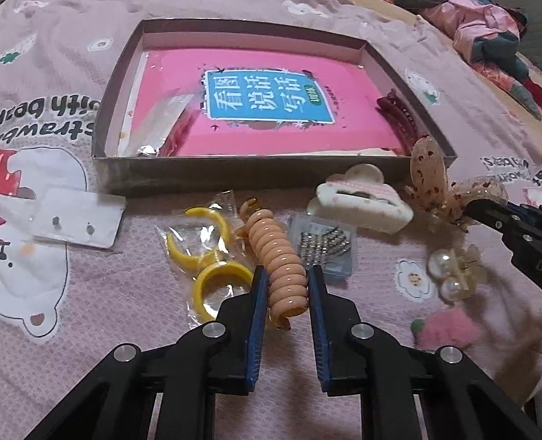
- Camera distance of the spot at column 369, row 371?
- About 6.2cm
- What distance separates the spot at column 277, row 289 from the spot at column 263, row 197?
- About 9.6cm
- Between the spot at column 402, row 244 and the spot at column 277, row 289, which is nearer the lens?
- The spot at column 277, row 289
- From the spot at column 402, row 244, how far is the spot at column 387, row 160?
- About 6.6cm
- Can you see whether the spot at column 263, row 197 or the spot at column 399, row 148 is farther from the camera?
- The spot at column 399, row 148
- Let me know the depth of the spot at column 186, row 260.
- About 15.7cm
- What distance is the spot at column 387, row 160 from the camera at?
- About 20.3cm
- If you measured straight from the spot at column 399, row 148 to the spot at column 369, row 371 with a ruler, what would you get?
- About 26.1cm
